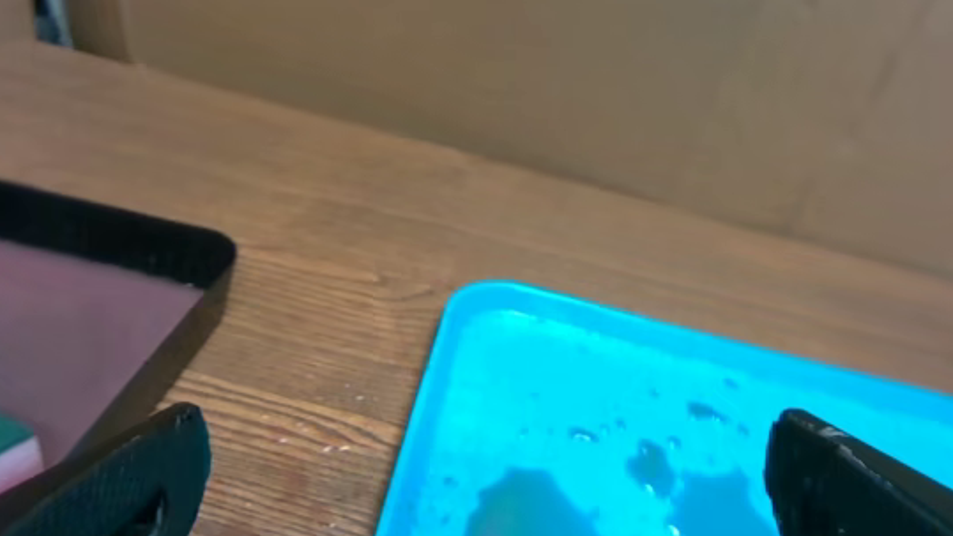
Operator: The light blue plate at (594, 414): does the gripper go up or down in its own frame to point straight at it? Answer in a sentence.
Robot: It's down in the gripper's frame.
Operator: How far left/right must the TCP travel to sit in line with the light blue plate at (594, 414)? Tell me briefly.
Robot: 6.0 cm right, roughly.
